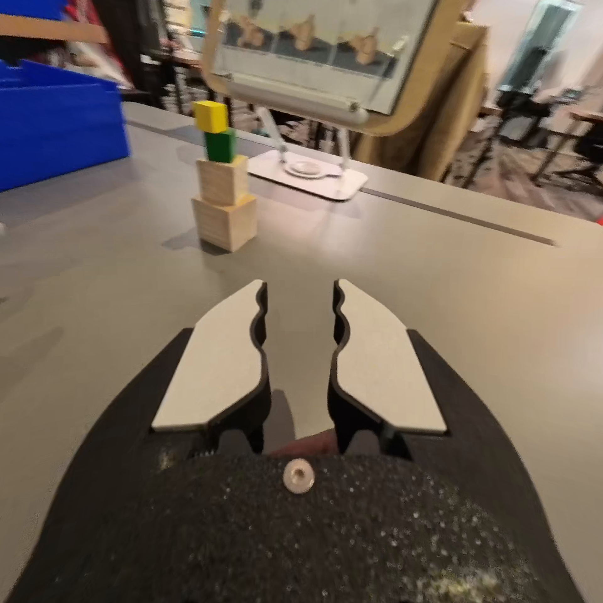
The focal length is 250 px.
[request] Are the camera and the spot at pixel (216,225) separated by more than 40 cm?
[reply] Nope.
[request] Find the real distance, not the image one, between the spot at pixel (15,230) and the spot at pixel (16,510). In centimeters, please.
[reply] 29.2 cm.
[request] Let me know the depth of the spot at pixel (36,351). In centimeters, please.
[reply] 18.4 cm.
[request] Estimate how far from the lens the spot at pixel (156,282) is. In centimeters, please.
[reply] 24.8 cm.
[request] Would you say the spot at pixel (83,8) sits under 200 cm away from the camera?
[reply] Yep.
